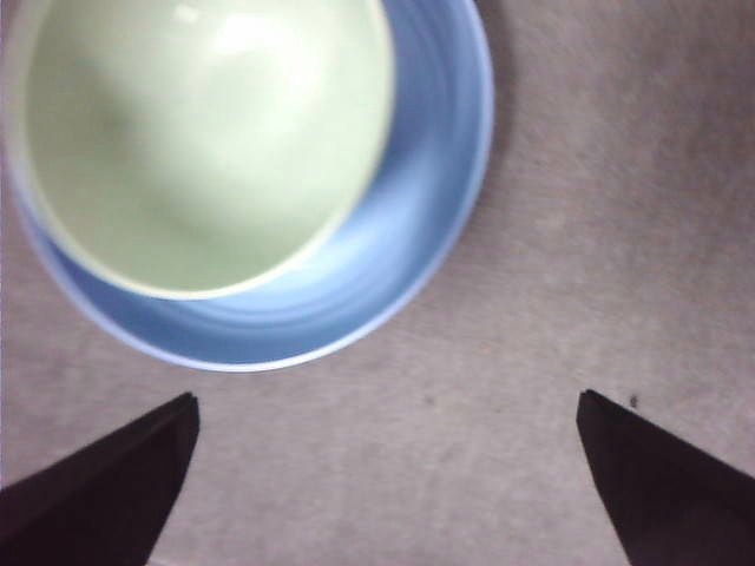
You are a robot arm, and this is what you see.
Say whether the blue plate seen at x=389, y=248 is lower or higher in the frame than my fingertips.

higher

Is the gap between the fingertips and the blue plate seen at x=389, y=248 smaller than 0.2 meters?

yep

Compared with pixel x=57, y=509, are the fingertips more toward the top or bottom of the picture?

top

